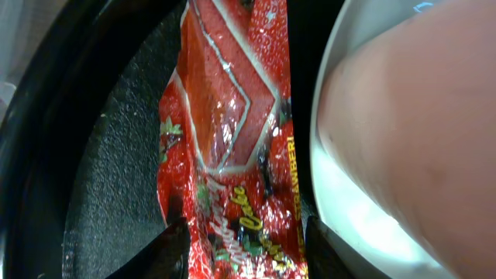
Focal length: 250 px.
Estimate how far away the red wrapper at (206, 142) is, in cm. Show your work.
Physical size ~ 4.8 cm
Edges: (159, 146), (292, 135)
Size in the image = sqrt((292 - 159)**2 + (146 - 135)**2) = 133 px
Distance = focal length * physical size / size in the image = 250 * 4.8 / 133 = 9.0 cm
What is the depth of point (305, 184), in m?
0.112
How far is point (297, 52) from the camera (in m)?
0.101
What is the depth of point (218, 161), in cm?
8.3
